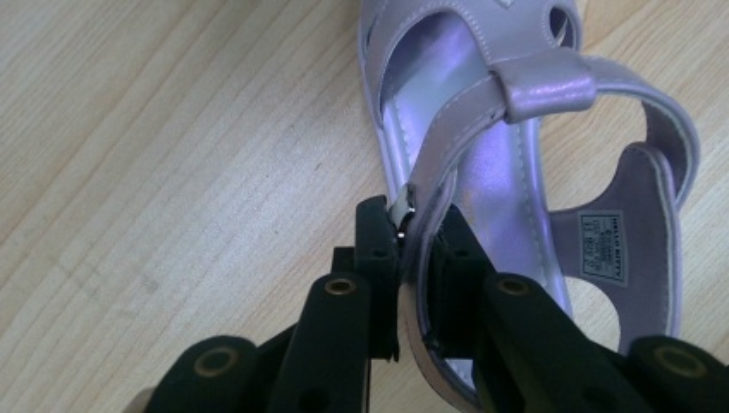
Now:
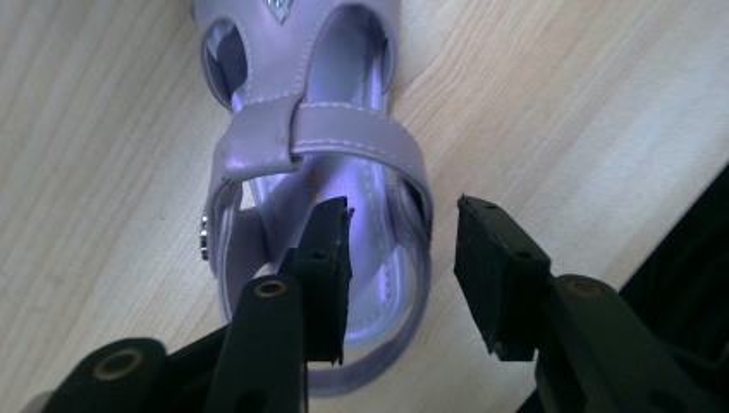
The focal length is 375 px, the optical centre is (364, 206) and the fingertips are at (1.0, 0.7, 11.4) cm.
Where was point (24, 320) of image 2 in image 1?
[111, 322]
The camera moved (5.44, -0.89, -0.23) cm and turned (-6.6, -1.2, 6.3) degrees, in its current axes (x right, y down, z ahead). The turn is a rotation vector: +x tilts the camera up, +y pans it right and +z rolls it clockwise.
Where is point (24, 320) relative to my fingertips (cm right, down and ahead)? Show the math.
Same point in image 1: (111, 322)
Lens distortion: small
With the camera's turn undone = (111, 322) rotated by (6.6, 1.2, -6.3) degrees = (141, 300)
Shift in x = 141 − 24 = 117 px
Pixels from centre = 141 − 364 = -223 px
Depth = (focal length × move right − pixels from centre × move ahead) / shift = (375 × 5.44 − (-223) × (-0.23)) / 117 = (2040 − 51.29) / 117 = 1988.71 / 117 = 17.0 cm
Right of the camera ≈ -15.6 cm
Down from the camera ≈ 5.2 cm
From the fingertips = (right, down, depth) − fingertips = (-15.6, 5.2, 17.0) − (1.0, 0.7, 11.4) = (-16.6, 4.5, 5.6) cm
Between the fingers? no
